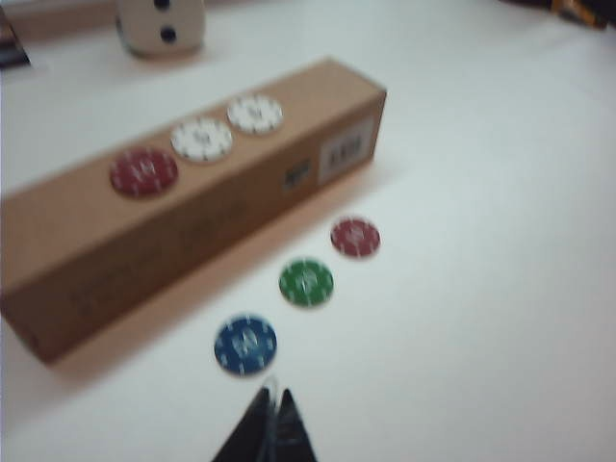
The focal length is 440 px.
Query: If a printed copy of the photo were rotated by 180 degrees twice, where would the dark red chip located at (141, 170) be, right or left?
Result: left
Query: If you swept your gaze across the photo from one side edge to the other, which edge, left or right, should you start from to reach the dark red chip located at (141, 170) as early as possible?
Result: left
